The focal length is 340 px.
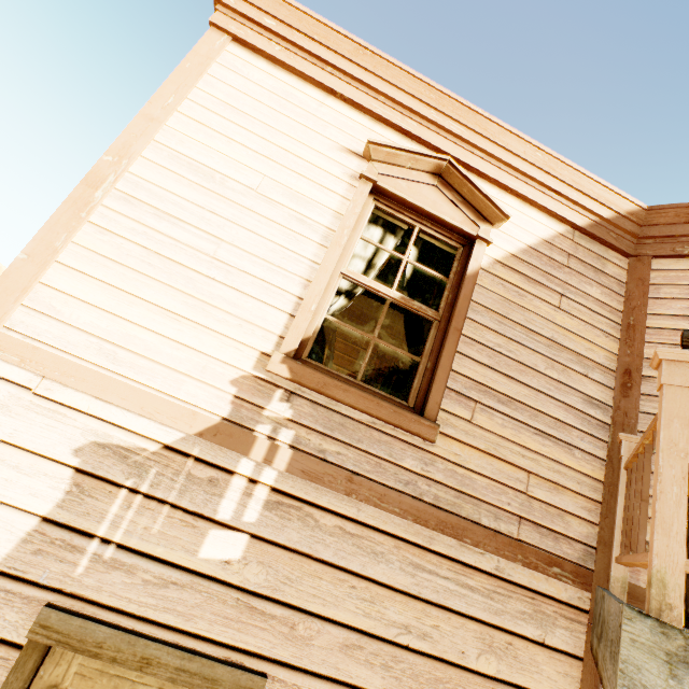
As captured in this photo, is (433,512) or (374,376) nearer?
(433,512)

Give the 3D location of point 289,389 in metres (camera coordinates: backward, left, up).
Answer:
(-2.33, 0.38, -0.30)

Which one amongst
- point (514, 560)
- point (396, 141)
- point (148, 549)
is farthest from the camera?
point (396, 141)

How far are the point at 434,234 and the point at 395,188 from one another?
0.52 metres

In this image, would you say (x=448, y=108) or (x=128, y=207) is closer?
(x=128, y=207)

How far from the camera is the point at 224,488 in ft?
6.86

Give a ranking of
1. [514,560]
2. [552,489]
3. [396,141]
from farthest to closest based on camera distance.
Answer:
[396,141] > [552,489] > [514,560]

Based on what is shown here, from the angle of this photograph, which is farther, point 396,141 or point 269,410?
point 396,141

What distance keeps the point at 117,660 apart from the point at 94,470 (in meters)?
0.94

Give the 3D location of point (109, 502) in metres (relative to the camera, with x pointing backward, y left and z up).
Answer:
(-1.93, 1.32, -0.89)

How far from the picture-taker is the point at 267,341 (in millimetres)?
2381

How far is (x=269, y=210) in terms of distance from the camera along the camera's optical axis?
2643 mm

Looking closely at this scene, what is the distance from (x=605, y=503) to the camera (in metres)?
2.65

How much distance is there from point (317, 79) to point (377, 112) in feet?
1.94

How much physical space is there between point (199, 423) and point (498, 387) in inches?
87.0

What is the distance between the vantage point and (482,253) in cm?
301

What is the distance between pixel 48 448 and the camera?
193 cm

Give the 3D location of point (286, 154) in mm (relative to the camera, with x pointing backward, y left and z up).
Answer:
(-2811, 470, 1550)

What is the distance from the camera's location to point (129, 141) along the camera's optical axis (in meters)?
2.49

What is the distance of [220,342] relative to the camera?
2.30 m

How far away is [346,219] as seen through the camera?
9.05 feet

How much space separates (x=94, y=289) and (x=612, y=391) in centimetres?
408

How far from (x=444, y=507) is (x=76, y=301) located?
2.75m
